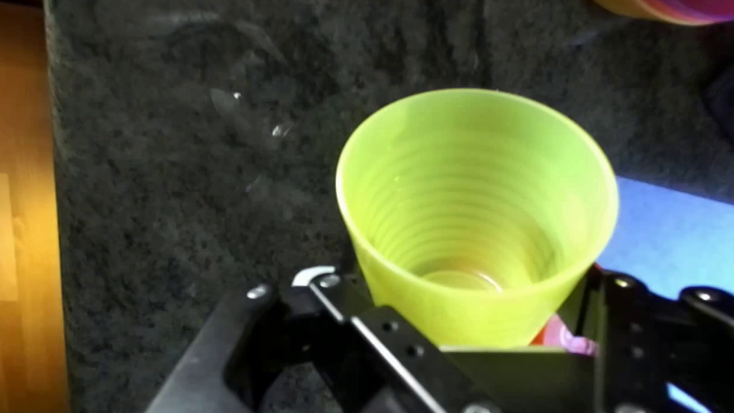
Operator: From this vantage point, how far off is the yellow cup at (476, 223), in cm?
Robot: 17.8 centimetres
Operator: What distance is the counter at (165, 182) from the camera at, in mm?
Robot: 237 millimetres
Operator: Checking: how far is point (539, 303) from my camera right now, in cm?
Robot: 11.6 centimetres
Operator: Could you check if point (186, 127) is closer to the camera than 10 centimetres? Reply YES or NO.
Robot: NO
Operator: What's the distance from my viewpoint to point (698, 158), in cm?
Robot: 29.8 centimetres
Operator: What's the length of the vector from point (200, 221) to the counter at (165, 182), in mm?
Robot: 28 millimetres
